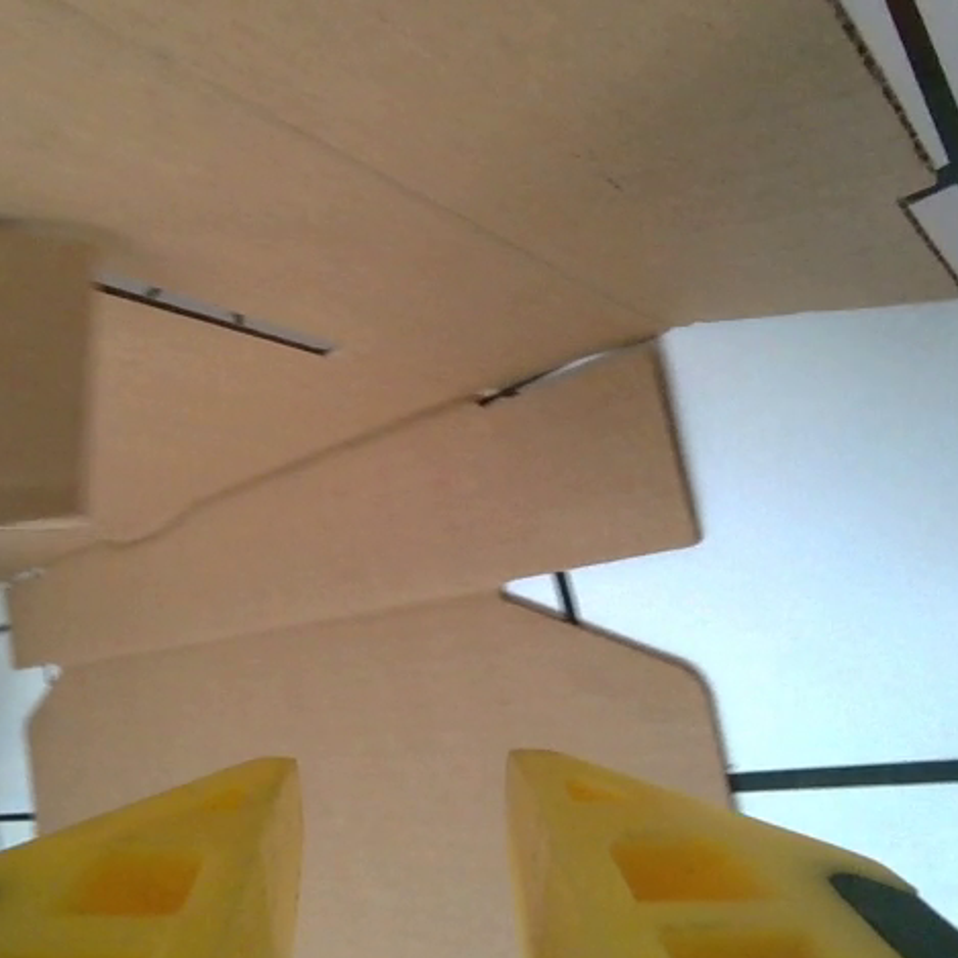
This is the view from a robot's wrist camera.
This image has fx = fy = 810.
To line the gripper up with the cardboard at <472, 499>, it needs to move 2.1 centimetres right.
The gripper's remaining advance to be level with the cardboard at <472, 499> is 12.2 centimetres.
